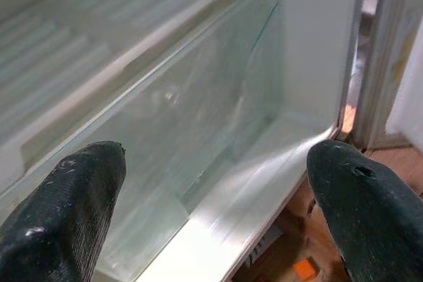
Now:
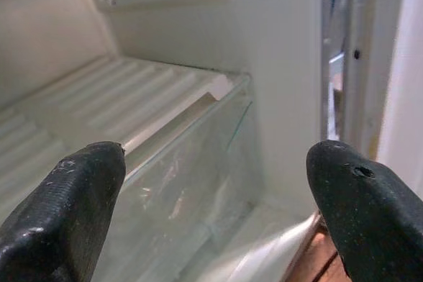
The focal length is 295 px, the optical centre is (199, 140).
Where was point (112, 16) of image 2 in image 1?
out of view
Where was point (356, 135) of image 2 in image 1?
[389, 37]
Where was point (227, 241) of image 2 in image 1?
[245, 151]
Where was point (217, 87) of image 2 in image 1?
out of view
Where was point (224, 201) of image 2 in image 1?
[244, 111]
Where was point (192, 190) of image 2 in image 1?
[214, 95]
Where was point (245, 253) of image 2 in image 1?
[262, 162]
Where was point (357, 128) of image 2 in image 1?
[392, 29]
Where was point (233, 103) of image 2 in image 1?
[259, 2]
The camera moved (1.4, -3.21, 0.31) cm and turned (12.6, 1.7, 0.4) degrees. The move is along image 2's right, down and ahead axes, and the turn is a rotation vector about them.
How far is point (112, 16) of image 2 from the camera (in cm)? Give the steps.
Same point in image 1: out of view, so can't triangulate
Estimated depth ≈ 42.0 cm
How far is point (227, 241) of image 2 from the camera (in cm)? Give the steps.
Same point in image 1: (245, 151)
Lens distortion: small
With the camera's turn undone = (245, 151) rotated by (-12.6, -1.7, -0.4) degrees = (238, 217)
Disparity in y = 217 − 241 = -24 px
Pixels from centre = 217 − 140 = 77 px
Depth = (focal length × move down − pixels from centre × move ahead) ÷ disparity = (295 × (-3.21) − 77 × 0.31) ÷ (-24) = (-946.95 − 23.87) ÷ (-24) = -970.82 ÷ (-24) = 40.5 cm
